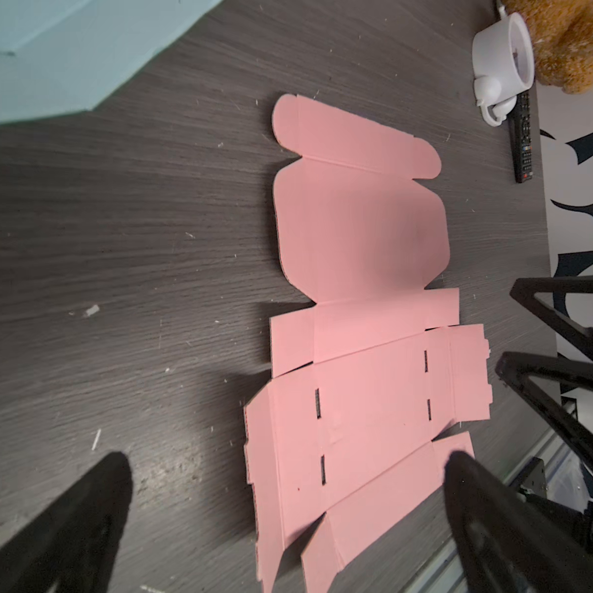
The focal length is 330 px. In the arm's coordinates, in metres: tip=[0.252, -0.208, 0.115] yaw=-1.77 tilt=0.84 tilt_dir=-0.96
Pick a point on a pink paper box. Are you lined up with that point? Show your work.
Pink paper box: at (345, 418)
Spot straight below the gripper: (163, 402)
Offset right in the image ≈ 0.139 m
Offset up in the image ≈ -0.029 m
Image right, in the arm's axes = (cos(yaw), sin(yaw)) = (cos(-1.77), sin(-1.77)) = (-0.198, -0.980)
Image up, in the arm's axes = (-sin(yaw), cos(yaw)) = (0.980, -0.198)
Move = offset right × image right + offset up × image up = 0.139 × (-0.198, -0.980) + (-0.029) × (0.980, -0.198) = (-0.056, -0.130) m
Target = tip + move = (0.252, -0.208) + (-0.056, -0.130) = (0.196, -0.338) m
Distance to move = √((-0.056)² + (-0.130)²) = 0.142 m
Lined up (within 0.02 m)? 0.142 ≥ 0.02, so no
